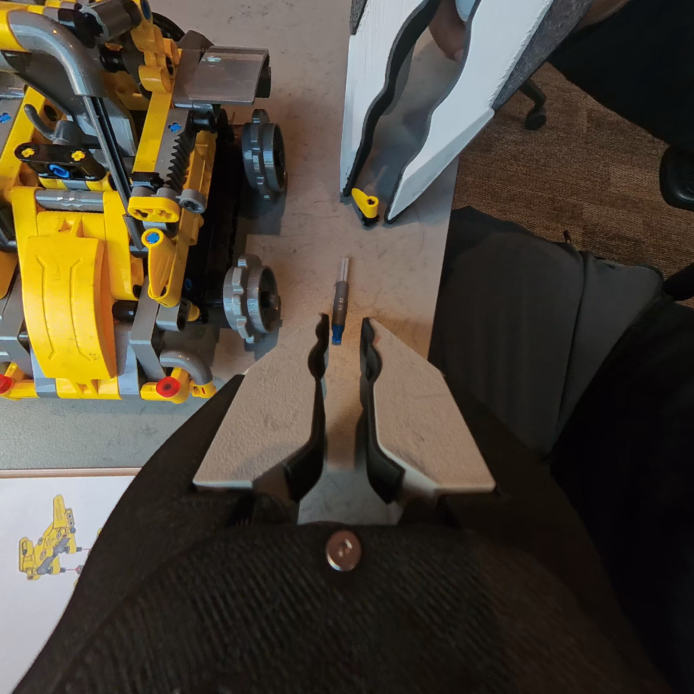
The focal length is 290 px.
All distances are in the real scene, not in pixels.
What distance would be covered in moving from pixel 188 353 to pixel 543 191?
4.161 ft

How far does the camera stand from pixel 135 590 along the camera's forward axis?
4.5 cm

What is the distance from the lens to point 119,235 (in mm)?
107

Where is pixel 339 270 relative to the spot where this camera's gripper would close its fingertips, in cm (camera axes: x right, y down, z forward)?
(-0.4, -2.8, 1.0)

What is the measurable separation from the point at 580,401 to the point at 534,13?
239mm

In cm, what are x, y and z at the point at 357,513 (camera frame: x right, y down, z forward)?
(0.5, 7.6, 13.3)

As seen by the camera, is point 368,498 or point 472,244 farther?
point 472,244

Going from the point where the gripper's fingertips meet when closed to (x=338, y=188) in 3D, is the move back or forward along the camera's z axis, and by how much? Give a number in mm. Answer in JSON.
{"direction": "forward", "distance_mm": 23}

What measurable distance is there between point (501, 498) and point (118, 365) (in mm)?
136

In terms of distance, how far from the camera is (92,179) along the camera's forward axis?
0.104 m

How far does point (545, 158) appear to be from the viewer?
1033 mm

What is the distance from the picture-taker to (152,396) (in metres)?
0.116

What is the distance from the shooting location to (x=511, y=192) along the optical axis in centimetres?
99.2

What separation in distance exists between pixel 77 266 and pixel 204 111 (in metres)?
0.078

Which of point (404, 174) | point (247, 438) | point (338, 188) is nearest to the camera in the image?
point (247, 438)

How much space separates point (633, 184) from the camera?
1.025 meters

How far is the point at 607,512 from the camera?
178 mm

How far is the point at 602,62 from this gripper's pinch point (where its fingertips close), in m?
0.260

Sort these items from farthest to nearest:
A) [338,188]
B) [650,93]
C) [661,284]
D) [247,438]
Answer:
1. [661,284]
2. [650,93]
3. [338,188]
4. [247,438]

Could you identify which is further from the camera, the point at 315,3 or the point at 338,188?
the point at 315,3

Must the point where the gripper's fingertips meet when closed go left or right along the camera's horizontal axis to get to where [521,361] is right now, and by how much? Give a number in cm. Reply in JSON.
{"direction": "right", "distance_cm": 14.9}

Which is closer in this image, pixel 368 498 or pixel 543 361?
pixel 368 498

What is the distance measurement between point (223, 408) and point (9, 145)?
0.429 feet

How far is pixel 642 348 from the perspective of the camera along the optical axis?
22.3 cm

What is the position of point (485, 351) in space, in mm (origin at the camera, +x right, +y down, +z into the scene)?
(122, 4, 255)

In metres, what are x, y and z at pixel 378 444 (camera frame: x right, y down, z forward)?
(0.008, 0.024, 0.072)

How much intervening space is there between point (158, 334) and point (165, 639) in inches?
3.95
